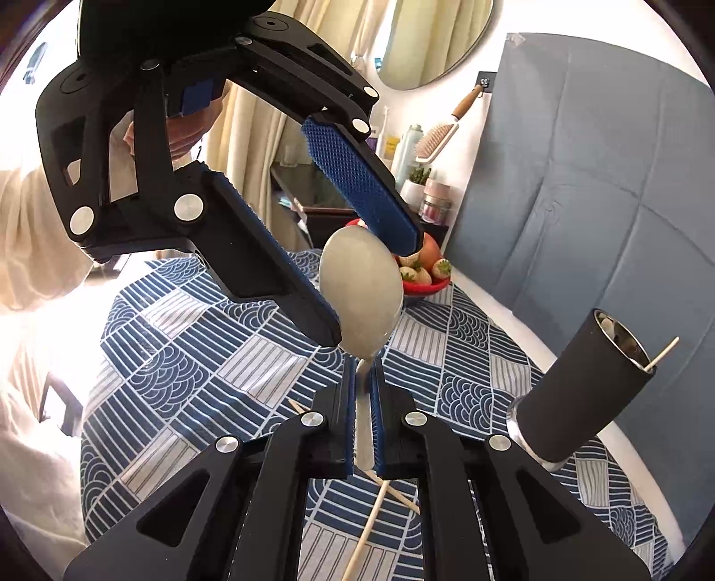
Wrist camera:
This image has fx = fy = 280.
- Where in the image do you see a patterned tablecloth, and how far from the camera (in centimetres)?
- (187, 357), 24.8 centimetres
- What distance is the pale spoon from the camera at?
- ~7.9 centimetres
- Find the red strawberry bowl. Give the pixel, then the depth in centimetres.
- (425, 281), 37.6 centimetres
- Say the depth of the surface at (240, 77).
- ~7.6 centimetres
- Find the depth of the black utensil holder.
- ~18.3 centimetres
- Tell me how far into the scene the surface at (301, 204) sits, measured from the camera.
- ~51.0 centimetres
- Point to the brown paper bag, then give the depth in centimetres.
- Not in view
